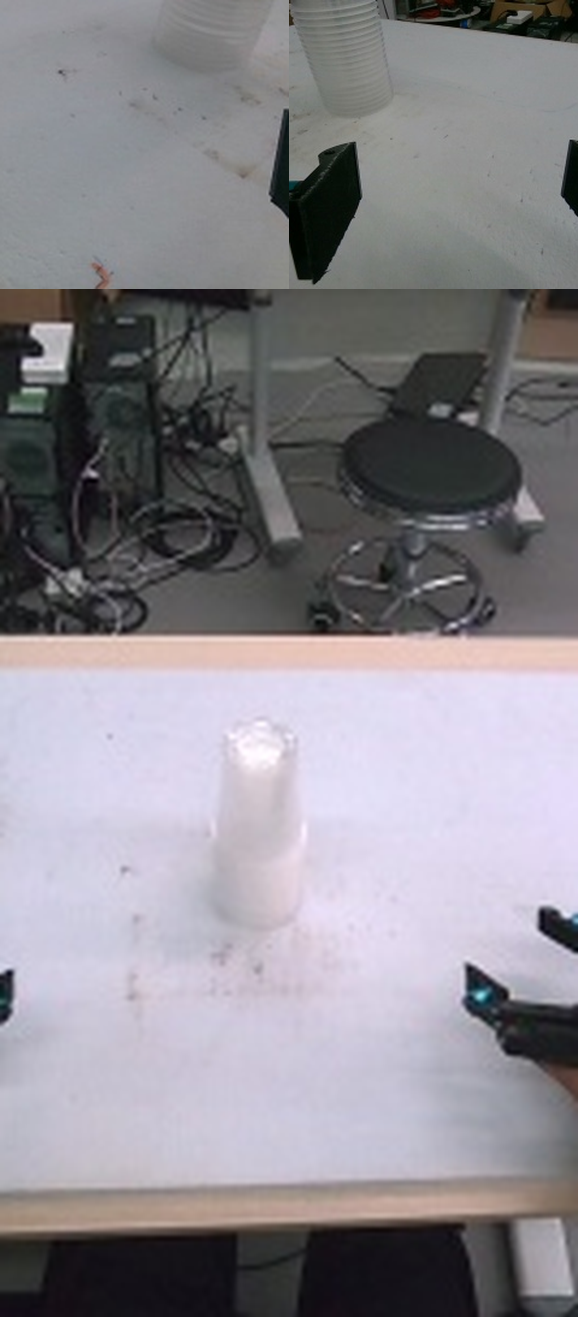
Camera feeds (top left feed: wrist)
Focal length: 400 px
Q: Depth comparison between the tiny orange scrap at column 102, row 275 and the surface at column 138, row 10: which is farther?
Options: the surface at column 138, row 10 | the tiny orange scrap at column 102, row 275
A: the surface at column 138, row 10
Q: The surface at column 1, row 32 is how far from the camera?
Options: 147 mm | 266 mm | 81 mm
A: 266 mm
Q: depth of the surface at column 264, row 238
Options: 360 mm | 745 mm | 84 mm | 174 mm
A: 174 mm
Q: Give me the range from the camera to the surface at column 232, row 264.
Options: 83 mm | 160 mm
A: 160 mm
